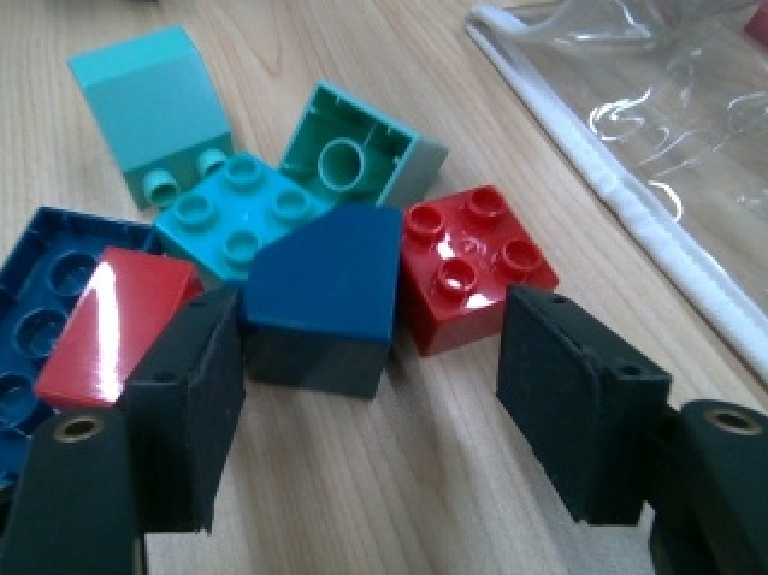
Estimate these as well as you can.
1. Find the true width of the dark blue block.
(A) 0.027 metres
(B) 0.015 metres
(A)
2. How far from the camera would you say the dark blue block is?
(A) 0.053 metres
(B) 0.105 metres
(B)
